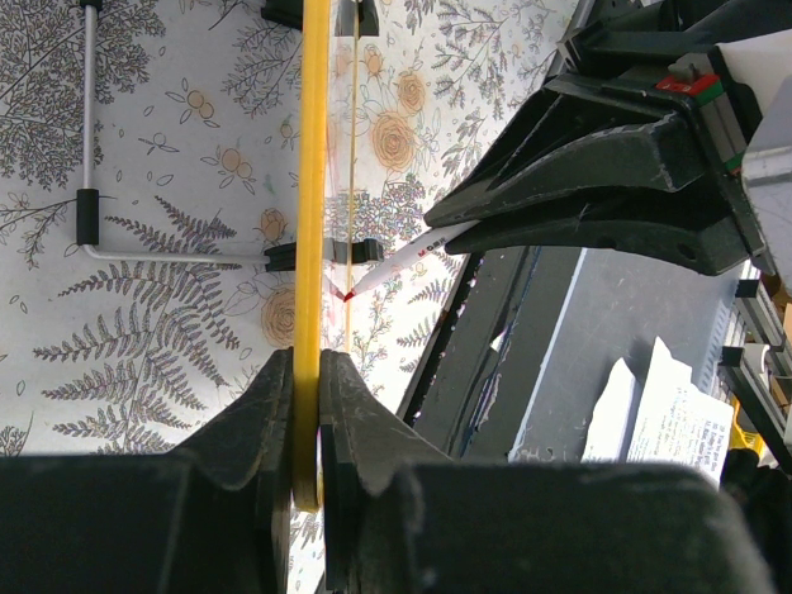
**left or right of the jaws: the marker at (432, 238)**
right

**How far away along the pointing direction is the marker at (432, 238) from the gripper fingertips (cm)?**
10.6

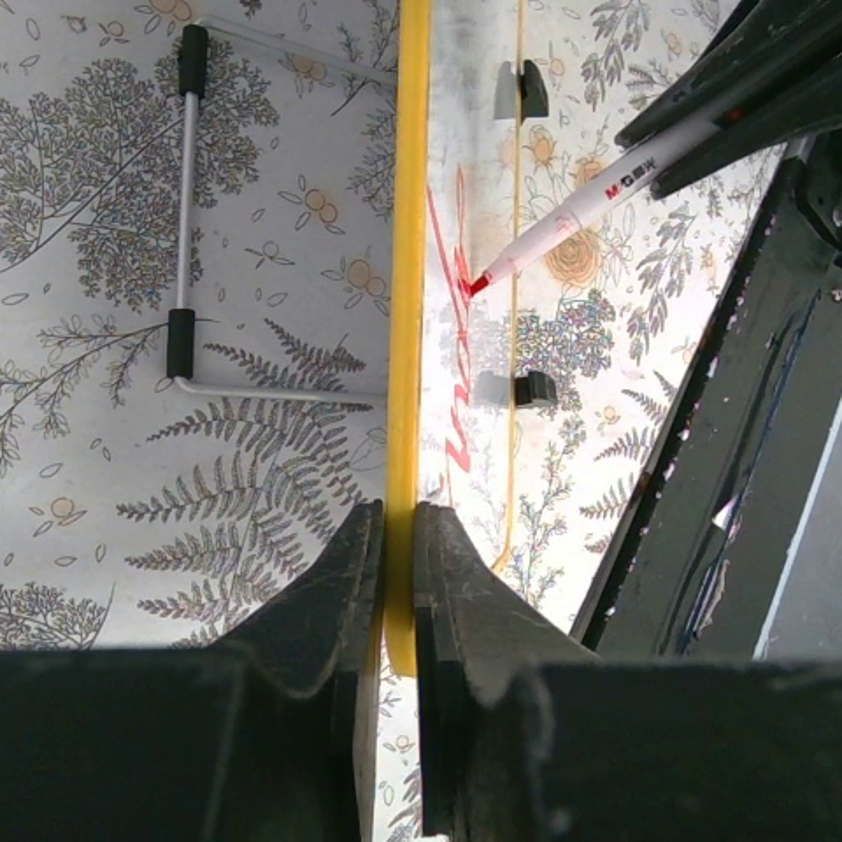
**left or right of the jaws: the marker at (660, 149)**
right

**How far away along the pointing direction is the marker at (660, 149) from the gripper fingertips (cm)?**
9.9

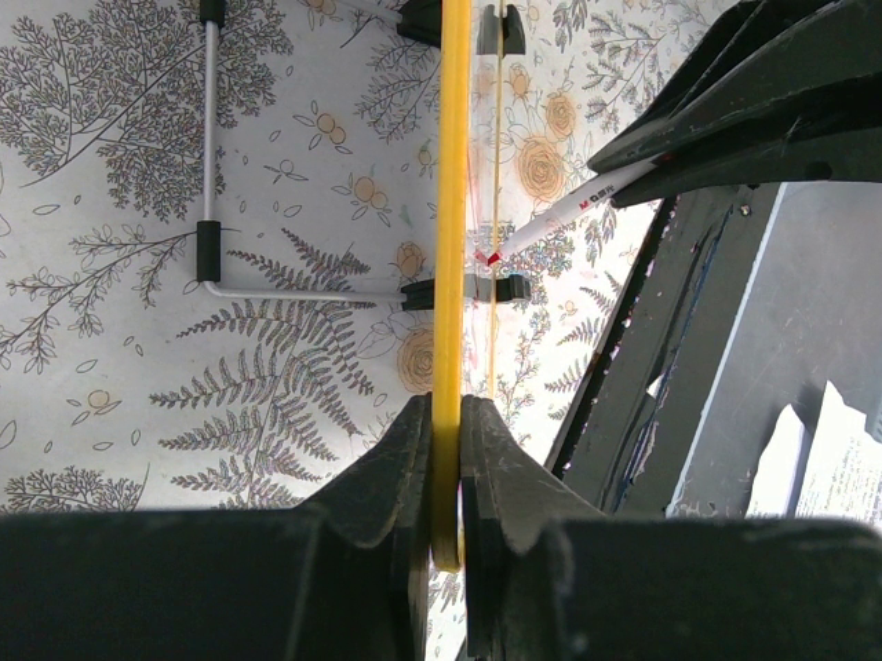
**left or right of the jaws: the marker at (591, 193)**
right

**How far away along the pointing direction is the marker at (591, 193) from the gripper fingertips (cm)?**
11.2

